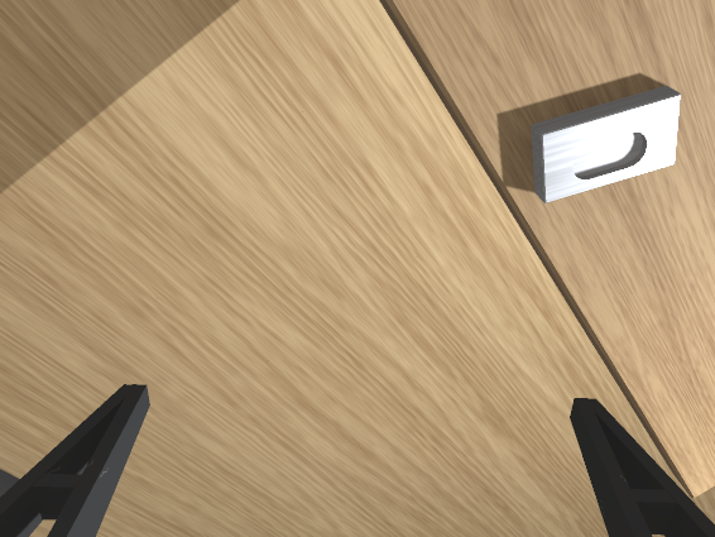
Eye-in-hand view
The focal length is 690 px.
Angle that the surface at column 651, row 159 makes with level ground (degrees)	1
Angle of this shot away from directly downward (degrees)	35
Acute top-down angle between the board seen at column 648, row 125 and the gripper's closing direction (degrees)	14
